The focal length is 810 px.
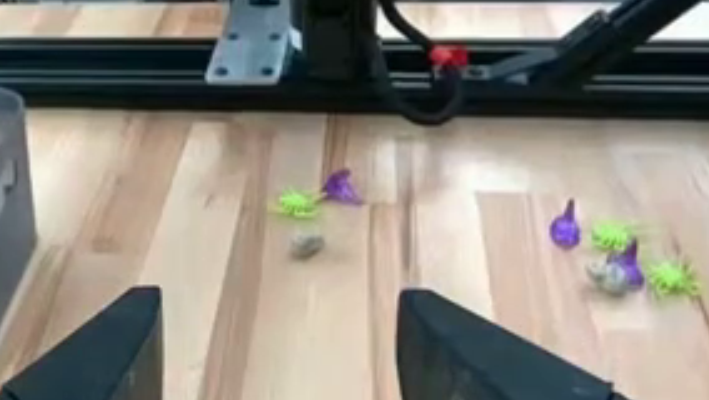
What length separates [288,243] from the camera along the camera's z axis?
43.0cm

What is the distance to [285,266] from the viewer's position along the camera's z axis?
1.369ft

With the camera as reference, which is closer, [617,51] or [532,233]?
[532,233]

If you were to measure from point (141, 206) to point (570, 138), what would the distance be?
0.26 m

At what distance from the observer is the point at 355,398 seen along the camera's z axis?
351mm

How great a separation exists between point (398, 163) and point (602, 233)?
0.392 ft

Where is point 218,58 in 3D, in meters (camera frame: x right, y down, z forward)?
(-0.095, -0.097, 0.550)

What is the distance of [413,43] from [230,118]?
13.5 cm

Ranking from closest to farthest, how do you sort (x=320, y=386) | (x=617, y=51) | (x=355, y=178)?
(x=320, y=386) < (x=355, y=178) < (x=617, y=51)

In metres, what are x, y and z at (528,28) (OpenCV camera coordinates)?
(0.124, -0.126, 0.622)

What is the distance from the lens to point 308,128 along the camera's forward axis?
52.4 centimetres

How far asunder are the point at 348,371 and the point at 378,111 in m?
0.22

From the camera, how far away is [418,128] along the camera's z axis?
0.53m

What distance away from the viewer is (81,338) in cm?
8.4

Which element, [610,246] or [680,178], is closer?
[610,246]

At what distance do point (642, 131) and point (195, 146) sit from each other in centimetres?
27.3

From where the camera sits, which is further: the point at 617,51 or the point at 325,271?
the point at 617,51

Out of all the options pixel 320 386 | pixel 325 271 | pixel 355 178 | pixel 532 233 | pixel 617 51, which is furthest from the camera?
pixel 617 51

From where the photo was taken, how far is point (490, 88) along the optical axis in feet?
1.74

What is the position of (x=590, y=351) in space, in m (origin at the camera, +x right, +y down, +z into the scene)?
(0.101, 0.066, 0.380)

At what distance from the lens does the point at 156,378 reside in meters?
0.09

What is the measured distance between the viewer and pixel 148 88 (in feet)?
1.75

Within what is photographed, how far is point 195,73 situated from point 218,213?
13.8cm
